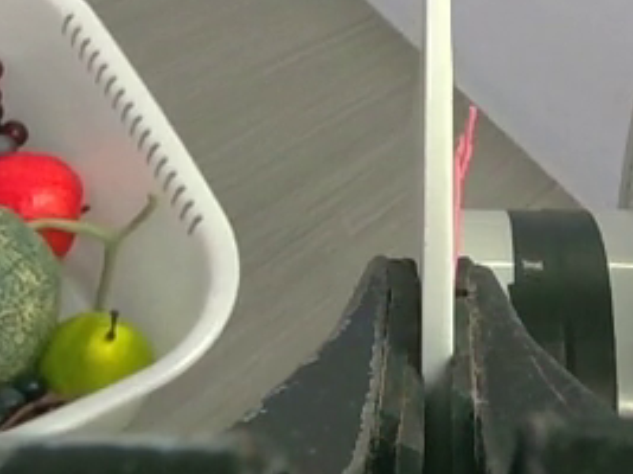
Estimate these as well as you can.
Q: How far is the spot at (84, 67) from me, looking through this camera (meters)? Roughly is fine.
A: Approx. 0.64 meters.
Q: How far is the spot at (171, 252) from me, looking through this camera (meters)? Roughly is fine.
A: Approx. 0.60 meters.
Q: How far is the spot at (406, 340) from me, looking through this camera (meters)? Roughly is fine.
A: Approx. 0.11 meters.
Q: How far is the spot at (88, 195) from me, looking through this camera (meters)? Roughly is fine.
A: Approx. 0.67 meters.
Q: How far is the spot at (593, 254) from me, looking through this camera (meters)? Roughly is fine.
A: Approx. 0.16 meters.
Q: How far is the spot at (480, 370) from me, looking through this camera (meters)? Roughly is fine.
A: Approx. 0.09 meters.
